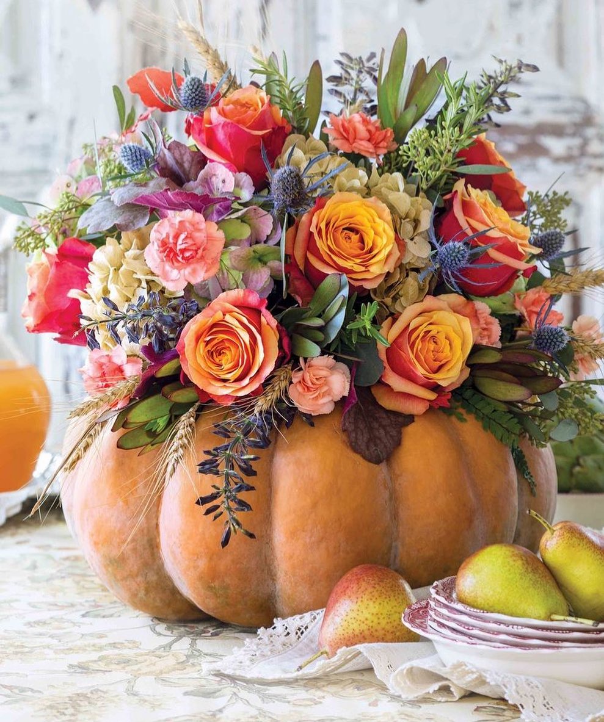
For my lab report, what is the width of the peach rose at (423, 356)?
Answer: 2.6in
The pumpkin at (300, 517) — real length?
Answer: 13.0in
The pink carnation at (184, 249) — how wide is it in reality?
Answer: 2.0in
depth from camera for the red-blushed pear at (366, 610)
Answer: 33.9in
What is the depth value of the cream hydrangea at (119, 281)?
Answer: 37.4in
Can u tell how long the red-blushed pear at (366, 610) is
Answer: 3.5in
